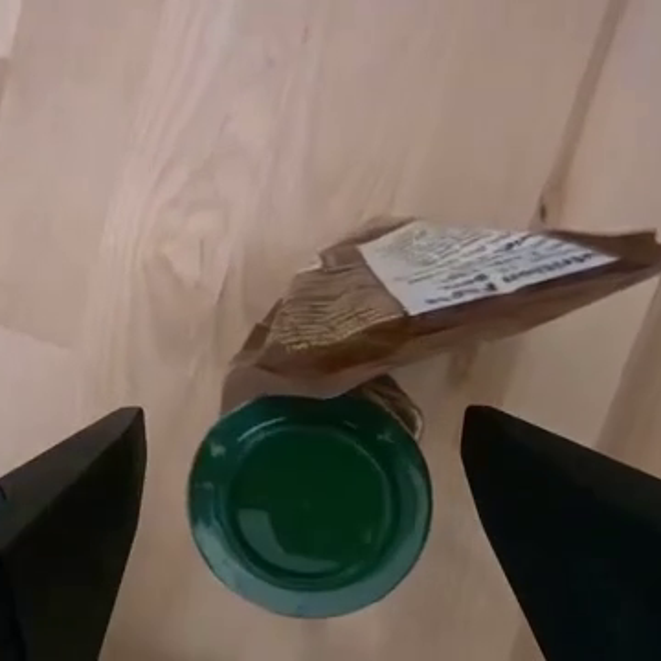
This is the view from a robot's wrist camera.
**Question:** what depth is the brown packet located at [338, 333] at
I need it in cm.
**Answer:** About 10.5 centimetres.

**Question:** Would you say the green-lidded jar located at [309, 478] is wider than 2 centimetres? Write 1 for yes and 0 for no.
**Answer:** 1

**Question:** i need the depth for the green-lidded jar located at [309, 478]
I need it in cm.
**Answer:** Maybe 10.0 centimetres.

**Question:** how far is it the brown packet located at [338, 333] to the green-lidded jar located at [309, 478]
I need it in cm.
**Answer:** That's roughly 2.6 centimetres.

